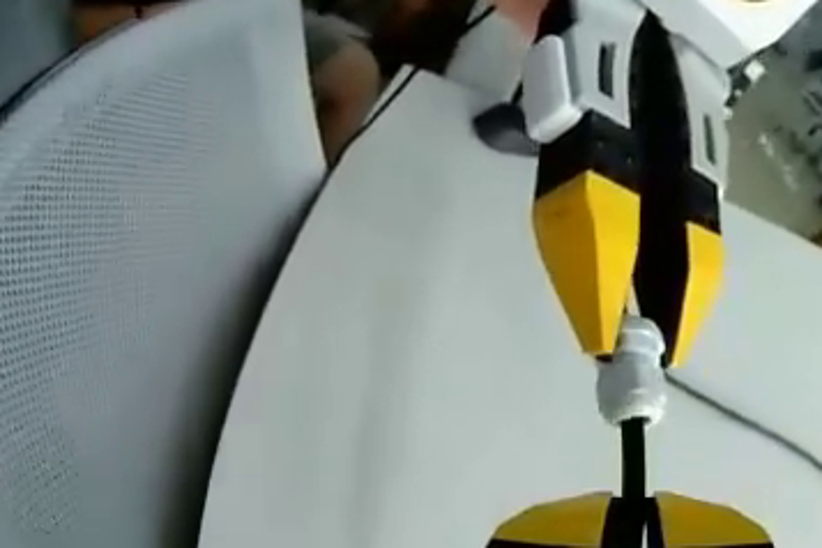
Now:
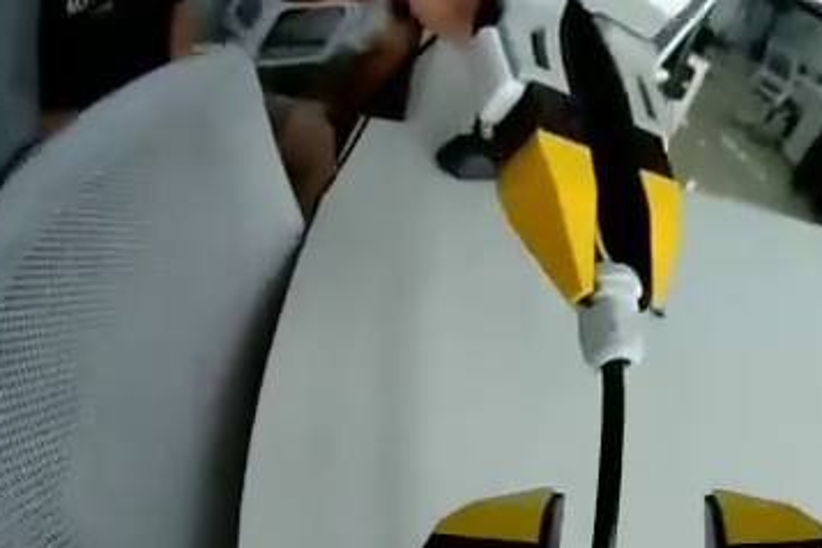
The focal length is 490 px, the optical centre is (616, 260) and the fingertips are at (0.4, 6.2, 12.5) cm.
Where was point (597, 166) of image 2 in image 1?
[643, 215]
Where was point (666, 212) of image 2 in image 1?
[705, 272]
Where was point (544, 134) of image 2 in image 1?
[593, 176]
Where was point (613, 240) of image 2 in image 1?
[645, 294]
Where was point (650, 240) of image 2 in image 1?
[683, 299]
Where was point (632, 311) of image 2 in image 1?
[654, 368]
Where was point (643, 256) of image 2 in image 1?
[672, 314]
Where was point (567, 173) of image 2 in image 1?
[610, 221]
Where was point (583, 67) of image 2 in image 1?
[649, 97]
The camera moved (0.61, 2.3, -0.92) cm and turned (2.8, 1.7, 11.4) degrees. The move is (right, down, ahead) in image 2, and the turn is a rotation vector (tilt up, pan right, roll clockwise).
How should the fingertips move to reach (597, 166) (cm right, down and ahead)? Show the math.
In image 1: (643, 215)
Lens distortion: small
Without the rotation = (643, 215) rotated by (-2.8, -1.7, -11.4) degrees = (621, 236)
Parallax in y = 236 - 166 = 70 px
Pixels from centre = 236 - 260 = -24 px
Depth = (focal length · move down - pixels from centre · move ahead) / parallax = (490 · 2.3 - (-24) · (-0.92)) / 70 = (1127 - 22.08) / 70 = 1104.92 / 70 = 15.8 cm
Right of the camera = (x - centre x) · depth / focal length = (597 - 616) · 15.8 / 490 = -0.6 cm
Down from the camera = (y - centre y) · depth / focal length = (166 - 260) · 15.8 / 490 = -3.0 cm
Offset = (right, down, depth) - fingertips = (-0.6, -3.0, 15.8) - (0.4, 6.2, 12.5) = (-1.0, -9.2, 3.3) cm
Between the fingers? no
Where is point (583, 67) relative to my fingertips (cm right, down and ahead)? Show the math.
In image 1: (649, 97)
Lens distortion: too large to triangulate
Depth by eye ≈ 17.7 cm
Right of the camera ≈ -1.3 cm
Down from the camera ≈ -7.4 cm
Offset = (right, down, depth) - fingertips = (-1.3, -7.4, 17.7) - (0.4, 6.2, 12.5) = (-1.7, -13.6, 5.2) cm
Between the fingers? no
